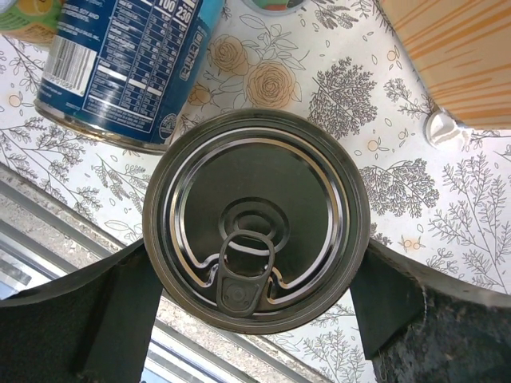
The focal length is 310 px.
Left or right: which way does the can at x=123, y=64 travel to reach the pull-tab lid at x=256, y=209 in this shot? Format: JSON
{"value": "right"}

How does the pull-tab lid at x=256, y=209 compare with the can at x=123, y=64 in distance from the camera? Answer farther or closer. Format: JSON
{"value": "closer"}

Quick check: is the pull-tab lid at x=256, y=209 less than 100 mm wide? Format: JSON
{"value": true}

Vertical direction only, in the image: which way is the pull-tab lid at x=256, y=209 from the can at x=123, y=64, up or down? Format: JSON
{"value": "down"}

